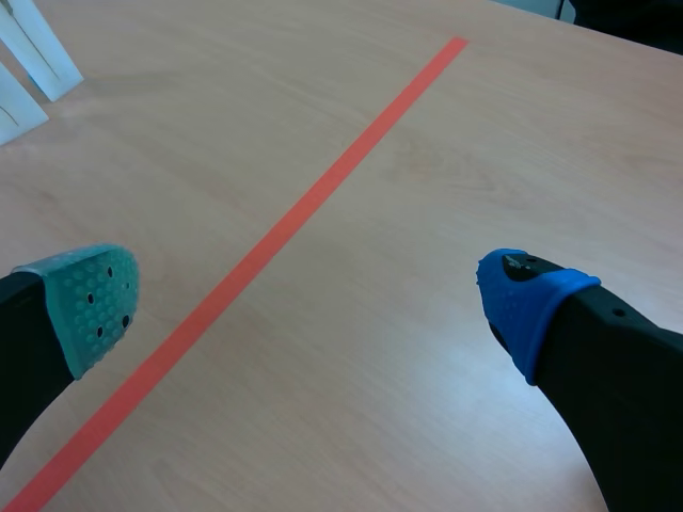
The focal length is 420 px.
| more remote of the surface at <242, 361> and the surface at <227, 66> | The surface at <227, 66>. |
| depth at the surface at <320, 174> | 397 millimetres. |
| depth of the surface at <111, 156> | 420 millimetres. |
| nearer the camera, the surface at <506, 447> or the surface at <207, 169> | The surface at <506, 447>. |
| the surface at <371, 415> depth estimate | 285 millimetres. |
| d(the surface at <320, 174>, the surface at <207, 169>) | 112 millimetres. |
